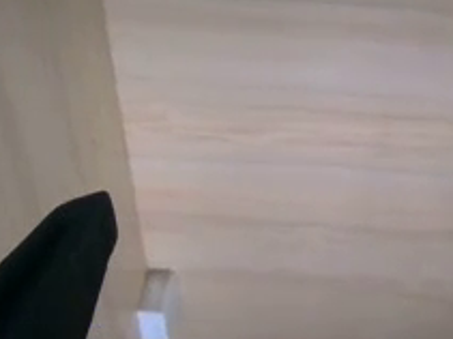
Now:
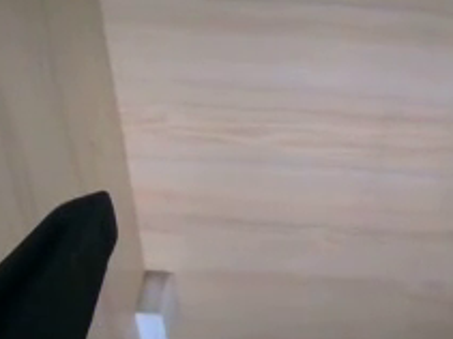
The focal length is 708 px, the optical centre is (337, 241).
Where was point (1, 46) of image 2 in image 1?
[5, 43]
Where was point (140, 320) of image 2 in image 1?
[142, 319]
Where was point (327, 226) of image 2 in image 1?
[328, 224]
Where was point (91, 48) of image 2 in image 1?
[94, 46]
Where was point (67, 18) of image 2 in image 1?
[70, 16]
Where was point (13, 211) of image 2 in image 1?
[17, 208]
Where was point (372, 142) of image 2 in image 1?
[373, 141]
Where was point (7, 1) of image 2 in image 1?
out of view
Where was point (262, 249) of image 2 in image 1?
[264, 248]
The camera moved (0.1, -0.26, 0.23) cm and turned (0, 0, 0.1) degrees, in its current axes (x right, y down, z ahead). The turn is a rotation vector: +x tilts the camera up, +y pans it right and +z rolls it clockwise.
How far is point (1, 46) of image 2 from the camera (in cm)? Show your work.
Match in image 1: (5, 43)
Lens distortion: small
Without the rotation = (5, 43) rotated by (0, 0, -0.1) degrees = (5, 44)
Shift in x = 5 - 1 = 4 px, too small to triangulate
Depth by eye ≈ 52.2 cm
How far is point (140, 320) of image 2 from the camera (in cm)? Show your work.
Match in image 1: (142, 319)
Lens distortion: small
Without the rotation = (142, 319) rotated by (0, 0, -0.1) degrees = (142, 319)
Shift in x = 142 - 140 = 2 px, too small to triangulate
Depth by eye ≈ 99.9 cm
